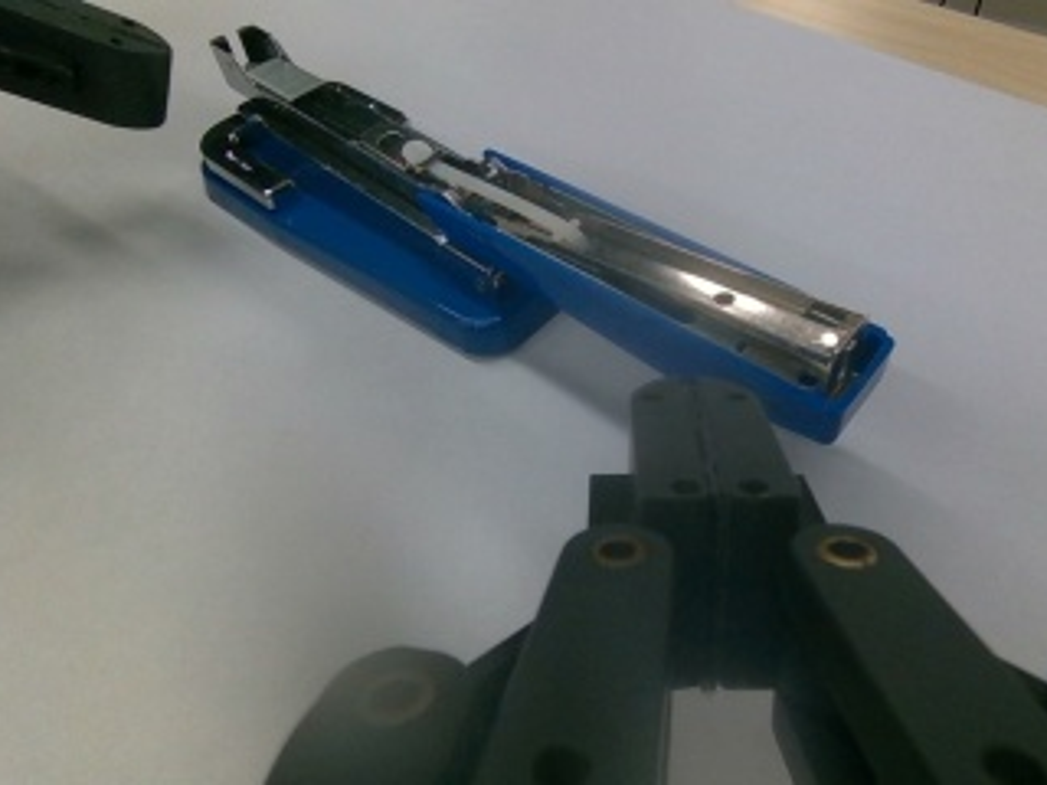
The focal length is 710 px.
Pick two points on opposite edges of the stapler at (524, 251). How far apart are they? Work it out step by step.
Physical size: about 4.8 cm
Opposite edges: (475, 354), (559, 180)
Size in pixels = sqrt((559 - 475)^2 + (354 - 180)^2) = 193 px
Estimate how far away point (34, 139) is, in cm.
25.1
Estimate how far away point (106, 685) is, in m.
0.133
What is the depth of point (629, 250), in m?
0.155
